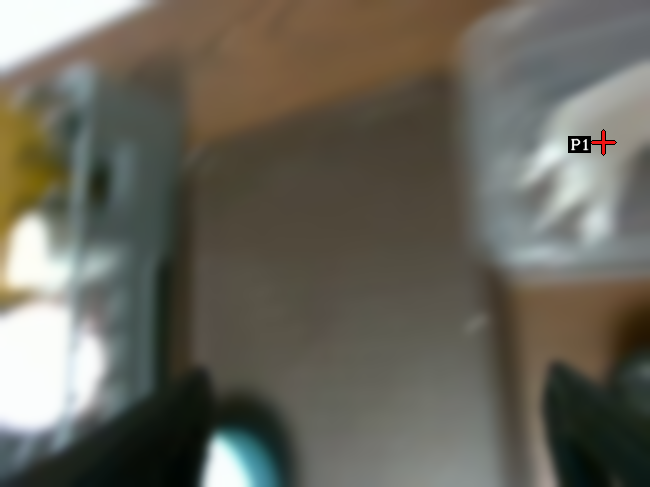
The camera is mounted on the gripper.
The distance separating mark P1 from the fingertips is 0.246 m.
